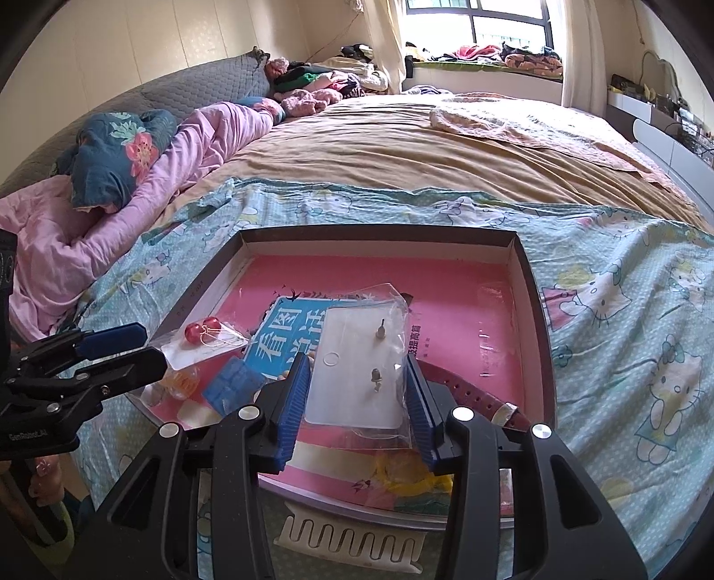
Question: Is pixel (292, 274) out past 100mm from the camera? (yes/no)
Answer: Yes.

Question: what is the distance from camera to pixel (267, 218) minus the distance to pixel (200, 332)
(Unit: mm)
Answer: ~200mm.

Question: As seen in the photo, which lies farther from the camera: pixel (330, 76) or pixel (417, 89)?
Answer: Pixel (417, 89).

Question: Next, the distance between pixel (477, 119) and pixel (200, 332). (Unit: mm)
Answer: ~760mm.

Question: Is pixel (477, 119) farther from the camera than pixel (376, 521), or is it the other way around?
Answer: Pixel (477, 119).

